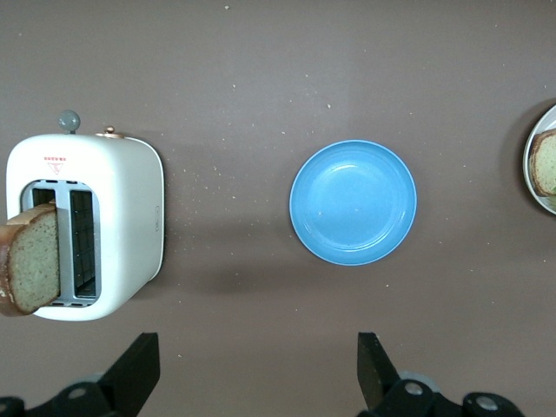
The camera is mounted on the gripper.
From the camera's view, to which side is the gripper displaced from the toaster, right or left?
=> right
Nudging the toaster sideways with fingers on its left side in the camera's view: toward the gripper or away from the gripper?
=> toward the gripper
